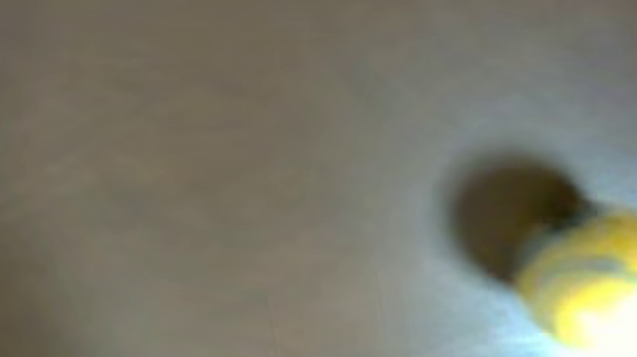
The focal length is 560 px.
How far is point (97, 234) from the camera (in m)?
0.251
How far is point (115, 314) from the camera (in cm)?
26.3
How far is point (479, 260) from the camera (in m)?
0.253
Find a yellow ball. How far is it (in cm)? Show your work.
Location: (601, 275)
Edge pixels: (575, 222), (627, 336)
Span in pixels = sqrt((627 - 575)^2 + (336 - 222)^2) = 125 px
Actual span ≈ 4.6 cm
Depth = focal length * actual span / span in pixels = 560 * 4.6 / 125 = 20.6 cm
